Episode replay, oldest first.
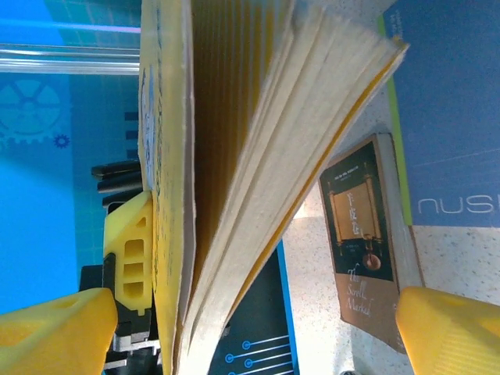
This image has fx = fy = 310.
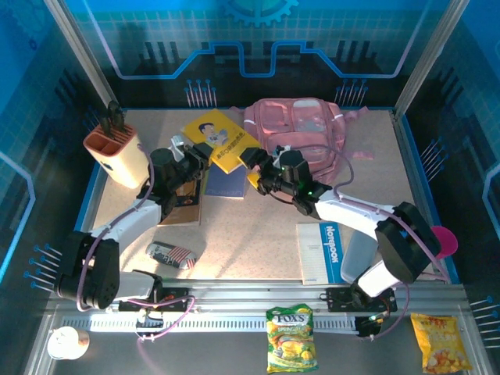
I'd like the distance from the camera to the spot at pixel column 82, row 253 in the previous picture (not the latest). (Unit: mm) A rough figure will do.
About 607 mm from the camera.

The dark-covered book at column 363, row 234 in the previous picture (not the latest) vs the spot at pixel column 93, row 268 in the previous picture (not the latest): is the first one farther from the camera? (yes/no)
yes

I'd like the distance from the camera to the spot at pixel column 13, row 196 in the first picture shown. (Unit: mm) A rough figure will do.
Around 591 mm.

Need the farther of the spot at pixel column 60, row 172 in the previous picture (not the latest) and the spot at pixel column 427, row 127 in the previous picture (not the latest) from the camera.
I'd go with the spot at pixel column 60, row 172 in the previous picture (not the latest).

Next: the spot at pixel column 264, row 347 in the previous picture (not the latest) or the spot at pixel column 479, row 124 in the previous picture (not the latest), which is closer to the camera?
The spot at pixel column 479, row 124 in the previous picture (not the latest) sits closer.

